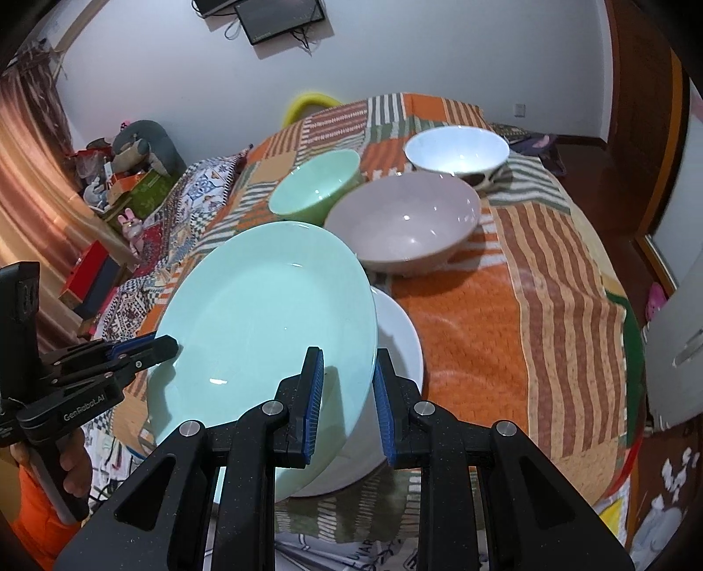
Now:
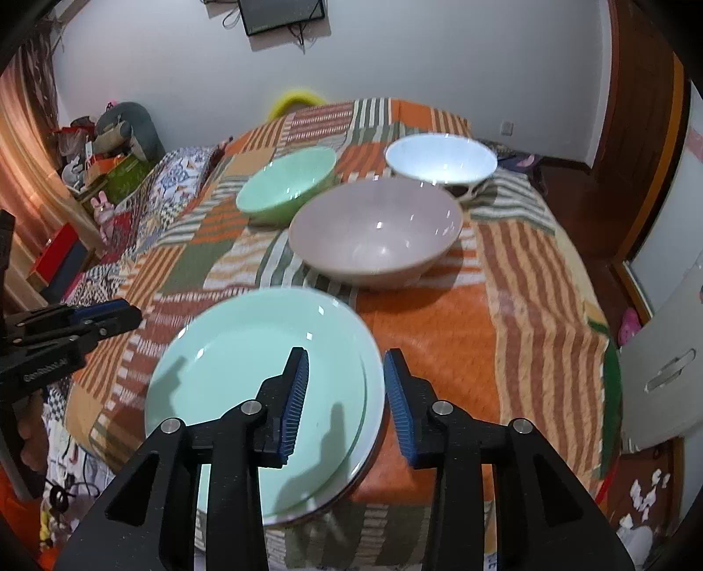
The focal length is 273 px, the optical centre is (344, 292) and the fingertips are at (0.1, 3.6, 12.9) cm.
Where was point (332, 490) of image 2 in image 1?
[377, 457]
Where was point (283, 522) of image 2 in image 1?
[332, 492]
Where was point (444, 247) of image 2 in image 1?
[466, 233]
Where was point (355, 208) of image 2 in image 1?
[382, 204]
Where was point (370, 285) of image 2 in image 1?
[402, 272]
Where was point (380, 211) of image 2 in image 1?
[406, 204]
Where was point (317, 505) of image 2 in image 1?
[365, 472]
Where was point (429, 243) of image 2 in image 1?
[453, 230]
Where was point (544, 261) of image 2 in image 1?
[561, 239]
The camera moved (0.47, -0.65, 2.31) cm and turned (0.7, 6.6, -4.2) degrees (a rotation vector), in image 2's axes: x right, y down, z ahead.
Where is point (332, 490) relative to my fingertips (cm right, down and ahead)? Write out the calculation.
Same point in image 1: (377, 457)
Lens distortion: too large to triangulate
Depth by eye ≈ 12.1 cm
Right of the camera ≈ -0.6 cm
Down from the camera ≈ 10.9 cm
Offset = (right, down, depth) - fingertips = (-0.6, 10.9, 12.1) - (0.1, 3.6, 12.9) = (-0.7, 7.3, -0.8) cm
Between the fingers? no
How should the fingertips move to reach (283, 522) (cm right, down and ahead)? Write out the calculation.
Same point in image 1: (332, 492)
Lens distortion: too large to triangulate
Depth by eye ≈ 11.4 cm
Right of the camera ≈ -3.6 cm
Down from the camera ≈ 13.5 cm
Offset = (right, down, depth) - fingertips = (-3.6, 13.5, 11.4) - (0.1, 3.6, 12.9) = (-3.7, 9.9, -1.5) cm
Between the fingers? no
